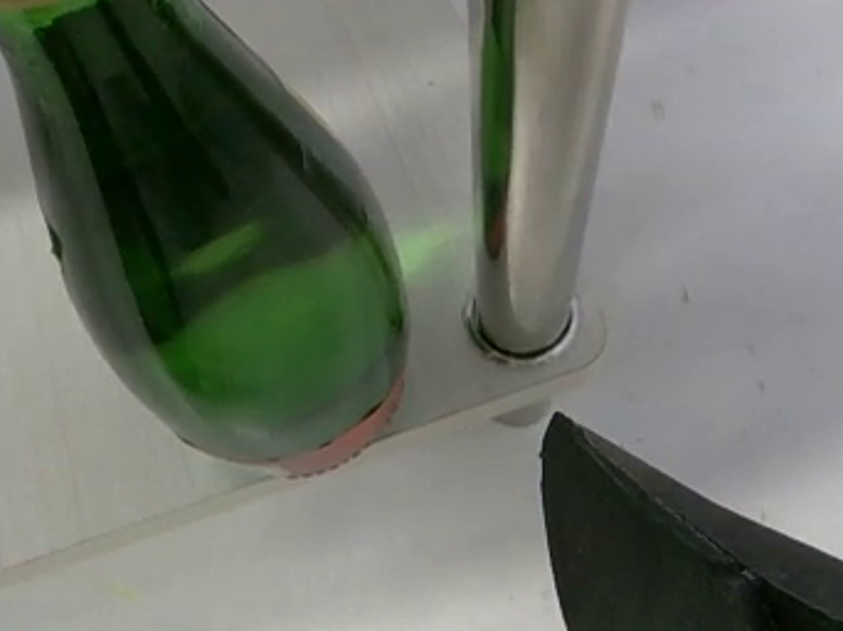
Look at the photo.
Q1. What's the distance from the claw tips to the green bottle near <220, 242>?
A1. It's 33 mm.

